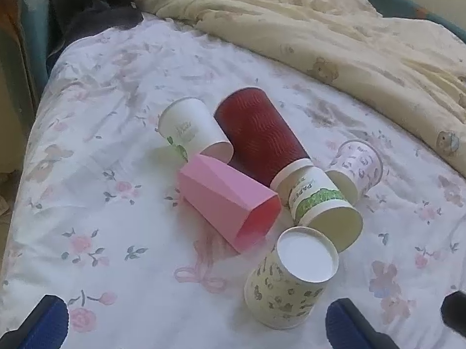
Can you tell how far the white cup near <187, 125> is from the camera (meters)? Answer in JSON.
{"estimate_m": 0.339}

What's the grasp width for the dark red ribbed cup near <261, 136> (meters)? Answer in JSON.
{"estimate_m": 0.071}

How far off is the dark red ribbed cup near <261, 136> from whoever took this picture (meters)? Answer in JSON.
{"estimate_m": 0.338}

